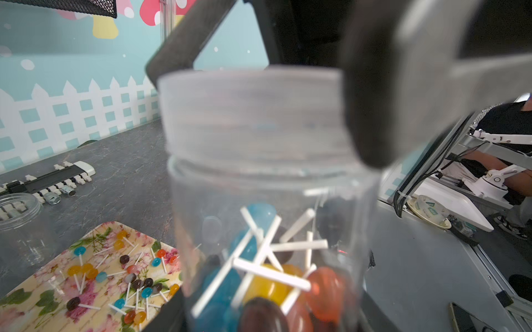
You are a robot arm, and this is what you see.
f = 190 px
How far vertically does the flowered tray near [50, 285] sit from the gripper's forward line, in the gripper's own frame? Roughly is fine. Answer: Nudge it 20 cm down.
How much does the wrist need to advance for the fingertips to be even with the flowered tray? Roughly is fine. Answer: 11 cm from the fingertips.
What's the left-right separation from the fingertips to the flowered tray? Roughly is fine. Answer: 33 cm to the left, roughly.
